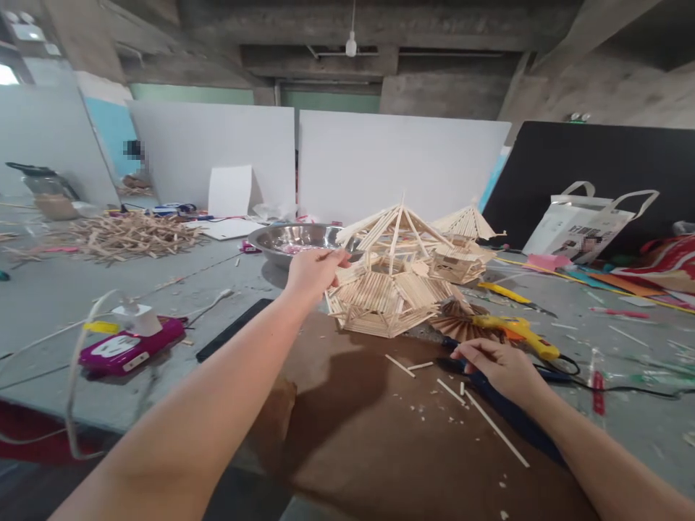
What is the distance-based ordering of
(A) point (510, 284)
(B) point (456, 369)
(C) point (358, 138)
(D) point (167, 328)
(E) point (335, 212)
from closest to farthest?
1. (B) point (456, 369)
2. (D) point (167, 328)
3. (A) point (510, 284)
4. (C) point (358, 138)
5. (E) point (335, 212)

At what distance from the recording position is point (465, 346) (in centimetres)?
28.1

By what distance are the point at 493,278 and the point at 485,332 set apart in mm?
327

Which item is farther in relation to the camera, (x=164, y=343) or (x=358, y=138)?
(x=358, y=138)

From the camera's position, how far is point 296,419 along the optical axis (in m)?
0.263

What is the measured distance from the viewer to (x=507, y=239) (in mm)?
958

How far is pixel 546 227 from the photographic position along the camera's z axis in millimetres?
801

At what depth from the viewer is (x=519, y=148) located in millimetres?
777

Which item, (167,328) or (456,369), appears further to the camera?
(167,328)

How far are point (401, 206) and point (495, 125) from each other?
806 millimetres

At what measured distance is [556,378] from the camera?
0.326 meters

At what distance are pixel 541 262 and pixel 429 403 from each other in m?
0.714

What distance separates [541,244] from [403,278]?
31.22 inches

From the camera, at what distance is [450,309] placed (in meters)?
0.464

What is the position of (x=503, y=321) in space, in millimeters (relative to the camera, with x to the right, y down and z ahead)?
(285, 149, 400)

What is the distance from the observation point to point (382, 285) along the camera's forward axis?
14.28 inches

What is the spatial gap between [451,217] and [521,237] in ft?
1.861

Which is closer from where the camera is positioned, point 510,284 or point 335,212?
point 510,284

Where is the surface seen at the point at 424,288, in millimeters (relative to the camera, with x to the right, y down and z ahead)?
(130, 62, 377)

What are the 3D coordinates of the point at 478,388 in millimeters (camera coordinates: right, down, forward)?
(179, 234, 304)

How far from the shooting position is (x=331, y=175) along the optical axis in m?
1.006

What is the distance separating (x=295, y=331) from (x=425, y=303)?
21.2cm

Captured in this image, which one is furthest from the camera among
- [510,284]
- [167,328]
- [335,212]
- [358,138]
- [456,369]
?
[335,212]
